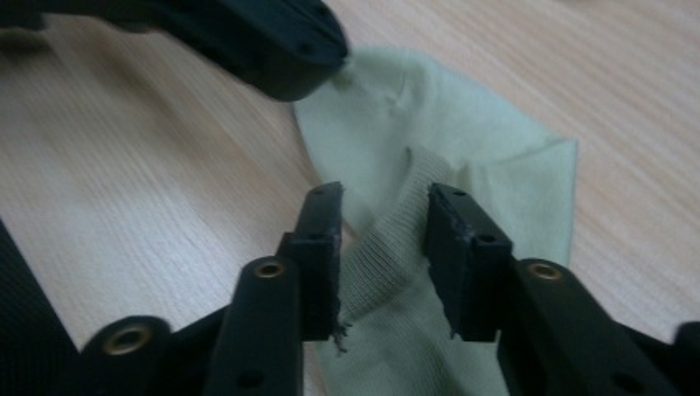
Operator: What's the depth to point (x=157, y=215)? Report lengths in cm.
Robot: Roughly 12.5 cm from the viewpoint.
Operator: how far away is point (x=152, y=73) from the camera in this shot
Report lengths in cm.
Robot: It's roughly 14.5 cm from the lens.
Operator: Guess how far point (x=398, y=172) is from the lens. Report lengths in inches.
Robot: Looks like 4.2 in.
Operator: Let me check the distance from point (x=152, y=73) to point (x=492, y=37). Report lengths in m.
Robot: It's about 0.141 m.
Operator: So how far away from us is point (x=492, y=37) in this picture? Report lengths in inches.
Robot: 5.9 in, roughly.
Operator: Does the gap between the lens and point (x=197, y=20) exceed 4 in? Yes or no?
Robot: No
